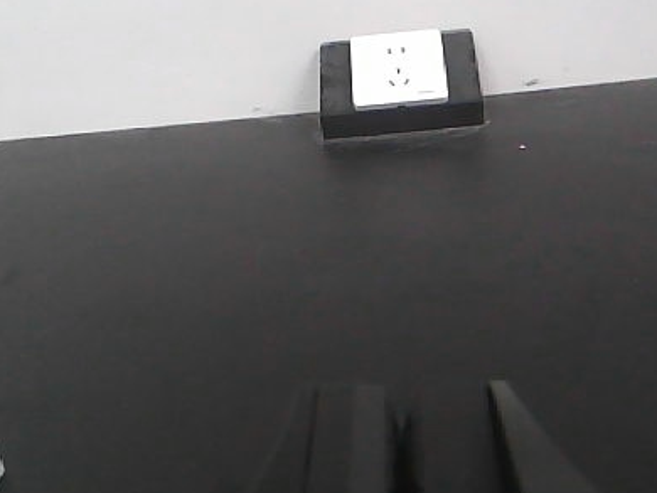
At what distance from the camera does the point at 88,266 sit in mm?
577

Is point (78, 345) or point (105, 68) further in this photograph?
point (105, 68)

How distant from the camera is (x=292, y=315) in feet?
1.581

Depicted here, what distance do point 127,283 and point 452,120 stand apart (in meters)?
0.331

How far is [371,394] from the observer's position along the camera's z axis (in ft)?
0.352

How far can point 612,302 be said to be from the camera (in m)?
0.448

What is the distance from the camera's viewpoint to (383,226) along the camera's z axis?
1.886ft

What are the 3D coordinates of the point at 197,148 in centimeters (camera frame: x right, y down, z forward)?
(-11.9, -9.0, 76.8)

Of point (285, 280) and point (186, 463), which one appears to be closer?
point (186, 463)

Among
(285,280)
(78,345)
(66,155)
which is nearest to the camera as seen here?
(78,345)

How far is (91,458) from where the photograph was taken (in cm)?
39.1

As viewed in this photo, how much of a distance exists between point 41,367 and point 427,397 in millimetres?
216

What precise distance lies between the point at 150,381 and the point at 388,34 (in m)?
0.457

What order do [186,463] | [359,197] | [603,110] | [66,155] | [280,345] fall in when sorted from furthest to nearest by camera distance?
[66,155] > [603,110] > [359,197] > [280,345] > [186,463]

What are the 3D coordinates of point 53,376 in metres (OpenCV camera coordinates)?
(-0.146, 0.069, 0.461)

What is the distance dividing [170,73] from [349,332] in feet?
1.498

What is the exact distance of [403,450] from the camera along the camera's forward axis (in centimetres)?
9.9

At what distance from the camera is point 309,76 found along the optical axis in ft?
2.677

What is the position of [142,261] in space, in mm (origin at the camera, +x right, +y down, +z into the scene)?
(-125, 10, 575)

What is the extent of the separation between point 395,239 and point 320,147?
0.678 feet

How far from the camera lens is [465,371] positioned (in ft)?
1.346

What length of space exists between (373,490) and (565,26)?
0.763 meters

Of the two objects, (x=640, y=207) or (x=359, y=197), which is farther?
(x=359, y=197)
